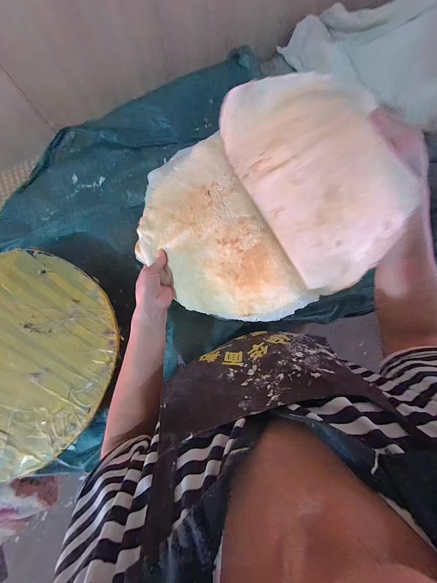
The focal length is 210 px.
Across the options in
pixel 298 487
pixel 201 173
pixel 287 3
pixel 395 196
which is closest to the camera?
pixel 298 487

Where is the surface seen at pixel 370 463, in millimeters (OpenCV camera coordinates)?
(103, 117, 145)

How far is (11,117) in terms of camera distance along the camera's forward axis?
0.57 meters

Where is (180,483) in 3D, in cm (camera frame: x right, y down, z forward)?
(-3.2, 16.1, 17.7)

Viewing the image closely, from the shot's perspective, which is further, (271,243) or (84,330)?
(84,330)

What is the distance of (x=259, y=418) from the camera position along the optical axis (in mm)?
206

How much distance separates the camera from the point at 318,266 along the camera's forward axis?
0.30 meters

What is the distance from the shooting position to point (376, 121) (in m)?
0.27

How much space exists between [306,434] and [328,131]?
0.36m

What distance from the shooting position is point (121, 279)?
1.755 feet

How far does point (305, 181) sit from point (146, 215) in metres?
0.29

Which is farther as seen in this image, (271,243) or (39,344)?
(39,344)

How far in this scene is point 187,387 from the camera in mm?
285

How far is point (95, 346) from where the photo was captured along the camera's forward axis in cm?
41.3

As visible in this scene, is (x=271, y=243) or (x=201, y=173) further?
(x=201, y=173)

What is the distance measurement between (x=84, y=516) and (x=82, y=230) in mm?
559

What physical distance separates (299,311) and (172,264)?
1.101 feet

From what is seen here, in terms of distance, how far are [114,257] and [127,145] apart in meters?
0.33

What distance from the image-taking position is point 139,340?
356 millimetres

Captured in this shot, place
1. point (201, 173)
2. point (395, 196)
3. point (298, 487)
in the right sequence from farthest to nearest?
1. point (201, 173)
2. point (395, 196)
3. point (298, 487)

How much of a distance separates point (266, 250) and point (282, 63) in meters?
0.75

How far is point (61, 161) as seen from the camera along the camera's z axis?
59.1cm

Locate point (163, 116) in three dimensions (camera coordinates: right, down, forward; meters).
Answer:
(-0.159, -0.506, 0.614)
